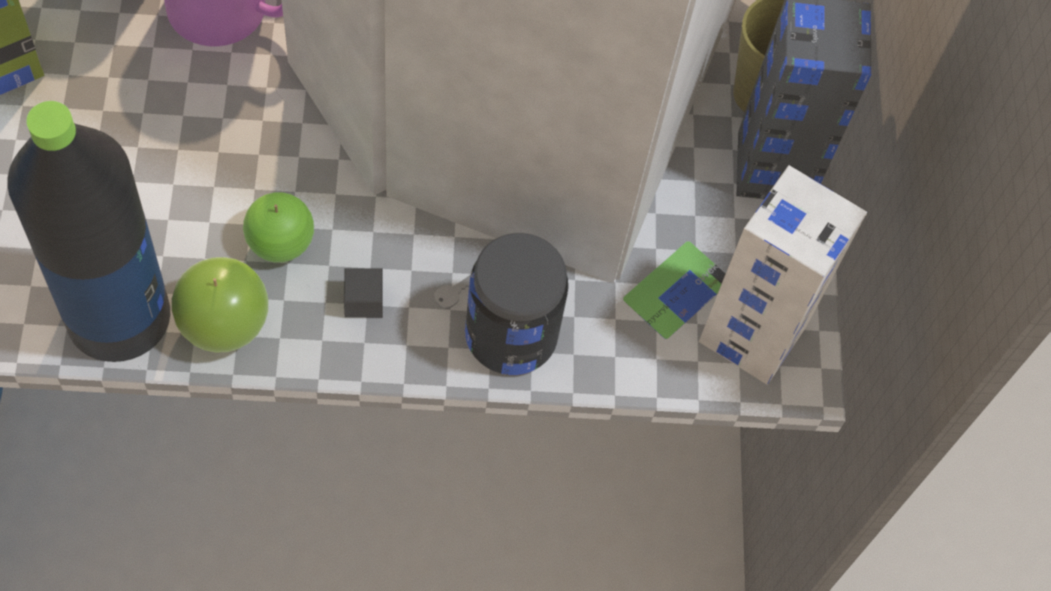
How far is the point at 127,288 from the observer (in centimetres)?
127.9

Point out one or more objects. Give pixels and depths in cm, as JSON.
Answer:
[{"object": "box", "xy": [804, 92], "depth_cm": 133.5}, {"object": "card", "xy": [676, 289], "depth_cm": 144.6}]

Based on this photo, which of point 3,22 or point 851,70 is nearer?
point 851,70

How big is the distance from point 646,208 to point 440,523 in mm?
898

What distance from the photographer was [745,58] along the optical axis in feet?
4.796

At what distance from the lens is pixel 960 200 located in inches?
54.26

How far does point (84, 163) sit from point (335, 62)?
0.284m

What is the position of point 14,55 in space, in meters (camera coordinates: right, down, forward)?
(-0.449, -0.212, 1.449)

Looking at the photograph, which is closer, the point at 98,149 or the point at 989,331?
the point at 98,149

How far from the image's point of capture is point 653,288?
144.5 centimetres

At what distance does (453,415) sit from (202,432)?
343 millimetres

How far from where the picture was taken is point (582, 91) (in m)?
1.210

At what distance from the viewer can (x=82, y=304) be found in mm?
1281

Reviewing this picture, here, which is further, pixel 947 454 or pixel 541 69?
pixel 947 454

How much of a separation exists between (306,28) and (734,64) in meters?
0.413

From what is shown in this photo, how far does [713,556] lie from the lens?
2.226 m

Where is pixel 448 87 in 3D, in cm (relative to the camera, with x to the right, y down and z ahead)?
(-5.9, -16.1, 127.4)

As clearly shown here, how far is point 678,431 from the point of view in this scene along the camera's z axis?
2.302 metres
